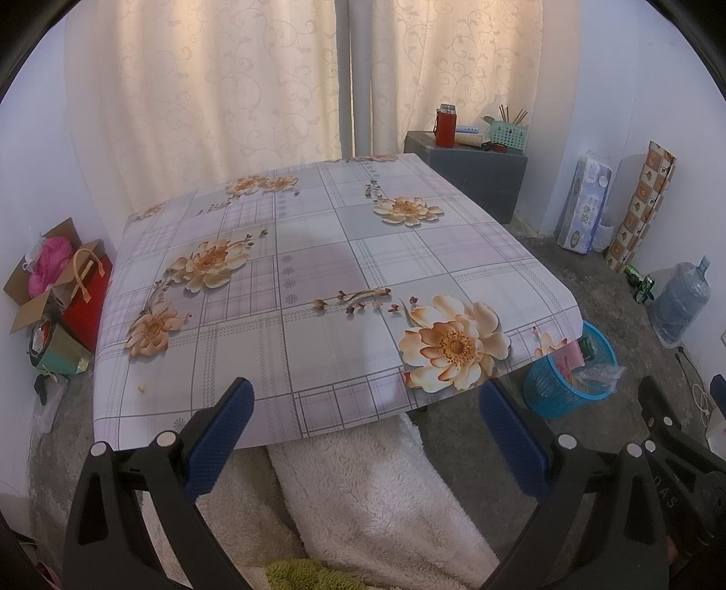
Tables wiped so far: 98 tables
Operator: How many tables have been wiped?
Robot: 98 tables have been wiped so far.
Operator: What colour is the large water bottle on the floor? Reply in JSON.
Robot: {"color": "blue"}
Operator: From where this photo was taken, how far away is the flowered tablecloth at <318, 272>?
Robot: About 321 mm.
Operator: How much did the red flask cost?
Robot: Can't tell from the photo.
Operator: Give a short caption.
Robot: Flower-patterned tabletop by curtained window
